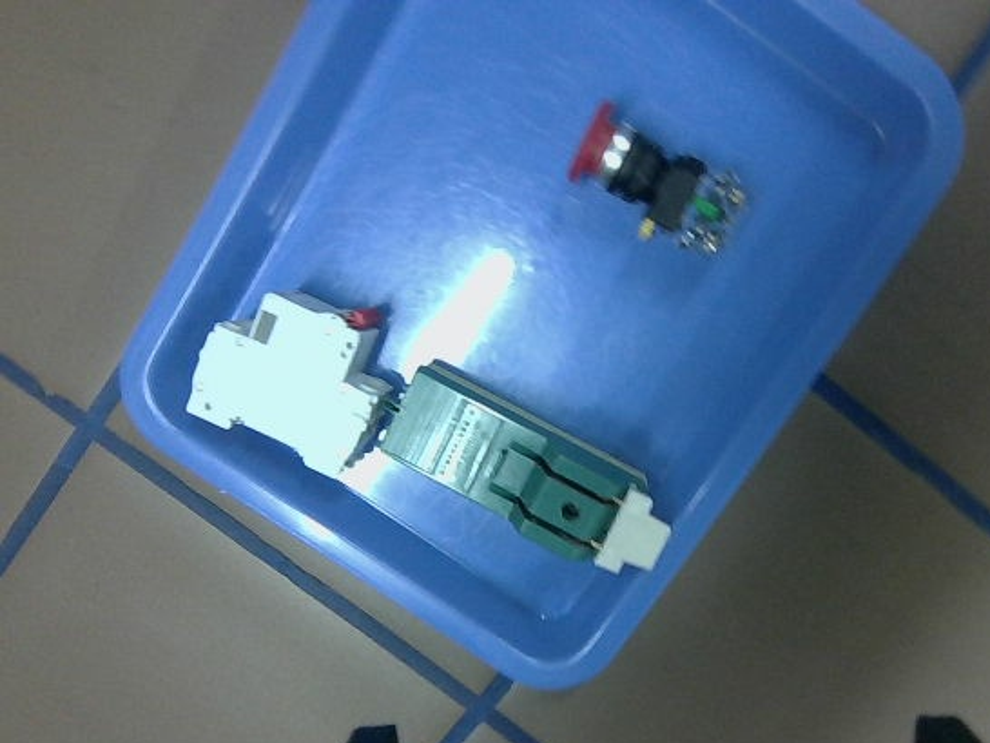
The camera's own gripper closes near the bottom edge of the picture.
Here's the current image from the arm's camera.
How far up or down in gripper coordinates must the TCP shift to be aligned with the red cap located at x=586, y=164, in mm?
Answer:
152 up
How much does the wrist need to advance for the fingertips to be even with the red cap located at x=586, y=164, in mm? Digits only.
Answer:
220
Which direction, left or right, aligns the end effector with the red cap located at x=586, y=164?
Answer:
left
